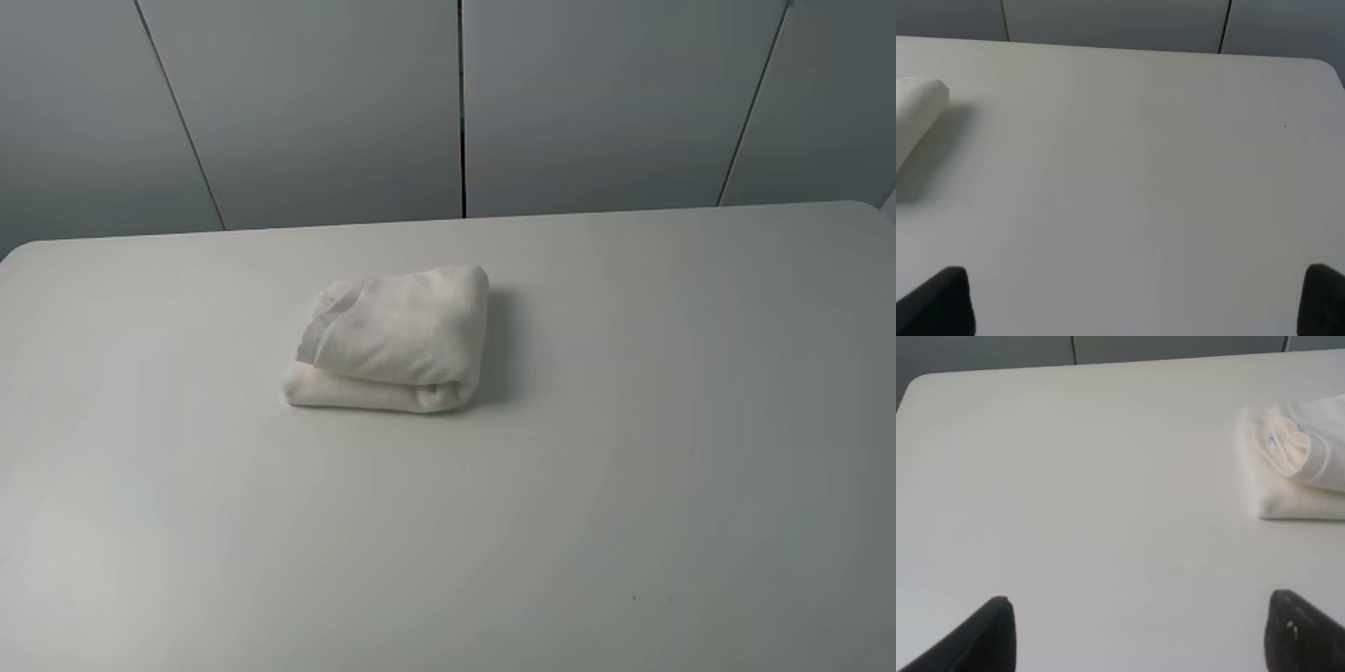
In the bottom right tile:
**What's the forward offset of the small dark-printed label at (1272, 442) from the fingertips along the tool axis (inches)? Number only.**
15.1

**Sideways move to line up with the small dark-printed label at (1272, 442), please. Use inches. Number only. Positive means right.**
6.7

